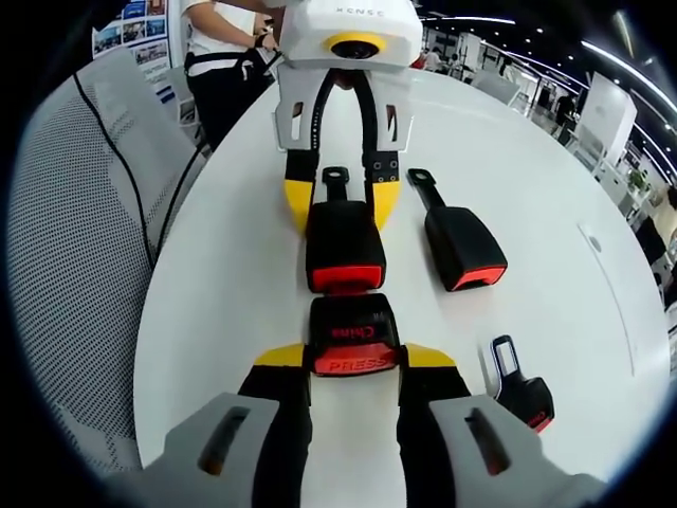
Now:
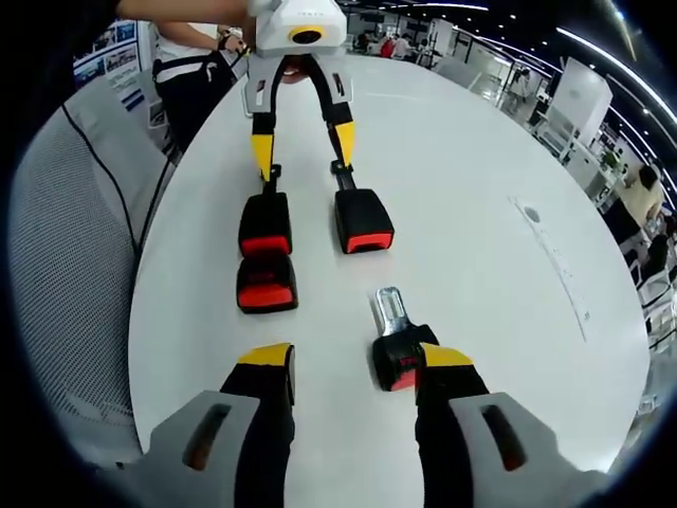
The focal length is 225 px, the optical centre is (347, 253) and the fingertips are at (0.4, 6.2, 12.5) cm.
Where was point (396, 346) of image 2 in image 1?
[519, 406]
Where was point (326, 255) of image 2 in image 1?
[422, 291]
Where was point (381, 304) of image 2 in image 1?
[494, 356]
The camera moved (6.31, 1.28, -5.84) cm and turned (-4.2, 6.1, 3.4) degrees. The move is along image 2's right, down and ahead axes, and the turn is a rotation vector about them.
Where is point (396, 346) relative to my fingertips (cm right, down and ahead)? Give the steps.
Match in image 1: (519, 406)
Lens distortion: too large to triangulate
Depth ≈ 15.9 cm
Right of the camera ≈ 3.7 cm
Down from the camera ≈ 7.2 cm
Offset = (right, down, depth) − fingertips = (3.7, 7.2, 15.9) − (0.4, 6.2, 12.5) = (3.3, 1.0, 3.4) cm
Would the fingertips close on that exact spot? no
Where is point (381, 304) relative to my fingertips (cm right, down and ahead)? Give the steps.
Match in image 1: (494, 356)
Lens distortion: too large to triangulate
Depth ≈ 20.2 cm
Right of the camera ≈ 3.1 cm
Down from the camera ≈ 4.8 cm
Offset = (right, down, depth) − fingertips = (3.1, 4.8, 20.2) − (0.4, 6.2, 12.5) = (2.7, -1.4, 7.7) cm
Would the fingertips close on that exact spot? no
